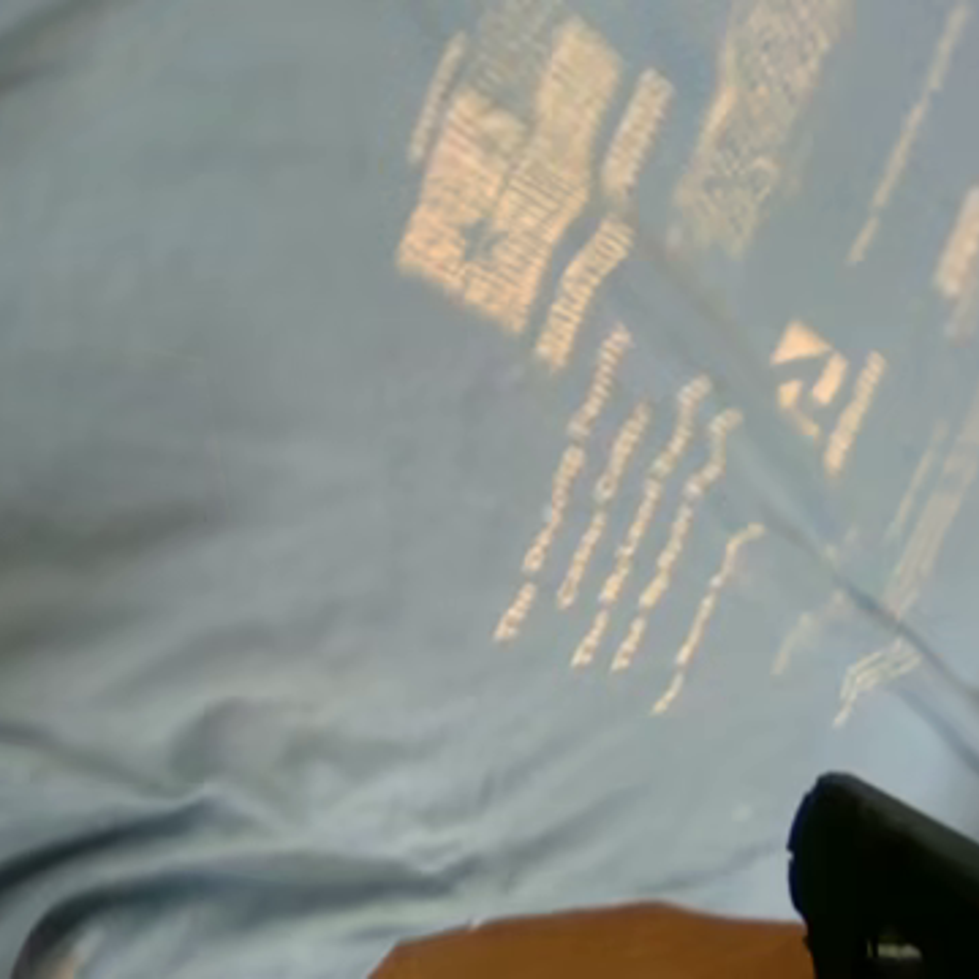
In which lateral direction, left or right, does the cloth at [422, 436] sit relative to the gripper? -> right
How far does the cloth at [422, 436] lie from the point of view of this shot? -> 26.7 centimetres
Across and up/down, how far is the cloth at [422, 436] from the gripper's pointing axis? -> right: 1.2 centimetres / down: 3.1 centimetres
